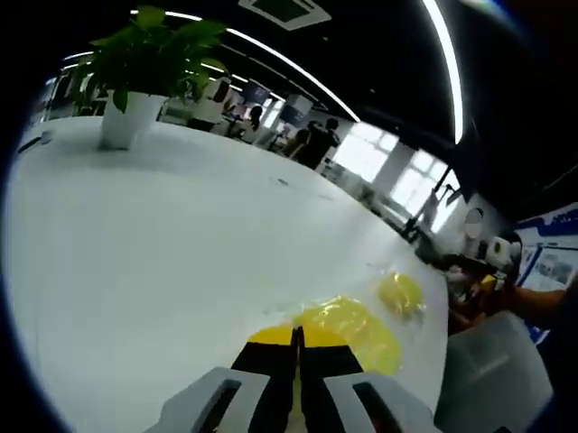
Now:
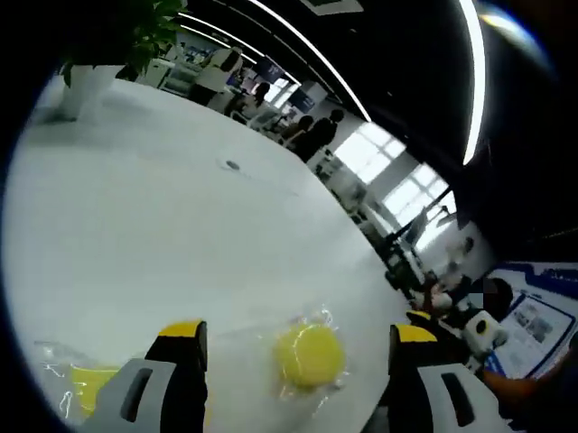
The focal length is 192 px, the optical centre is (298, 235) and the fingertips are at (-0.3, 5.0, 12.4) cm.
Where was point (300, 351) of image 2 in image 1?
[402, 287]
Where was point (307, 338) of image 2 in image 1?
[401, 276]
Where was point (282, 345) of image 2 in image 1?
[388, 285]
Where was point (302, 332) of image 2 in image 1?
[396, 273]
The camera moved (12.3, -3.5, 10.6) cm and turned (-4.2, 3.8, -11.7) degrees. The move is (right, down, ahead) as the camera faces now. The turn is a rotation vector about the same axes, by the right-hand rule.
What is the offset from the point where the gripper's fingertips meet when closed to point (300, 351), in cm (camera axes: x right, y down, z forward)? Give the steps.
Same point in image 1: (402, 287)
Lens distortion: too large to triangulate
Depth: about 16.8 cm
Right of the camera: about 0.1 cm
Down from the camera: about 11.7 cm
Offset = (right, down, depth) - fingertips = (0.1, 11.7, 16.8) - (-0.3, 5.0, 12.4) = (0.4, 6.7, 4.4) cm
Would the fingertips close on that exact spot? no
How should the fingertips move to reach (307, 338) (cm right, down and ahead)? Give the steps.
Same point in image 1: (401, 276)
Lens distortion: too large to triangulate
Depth: about 18.5 cm
Right of the camera: about 0.9 cm
Down from the camera: about 11.2 cm
Offset = (right, down, depth) - fingertips = (0.9, 11.2, 18.5) - (-0.3, 5.0, 12.4) = (1.2, 6.2, 6.1) cm
Would the fingertips close on that exact spot? no
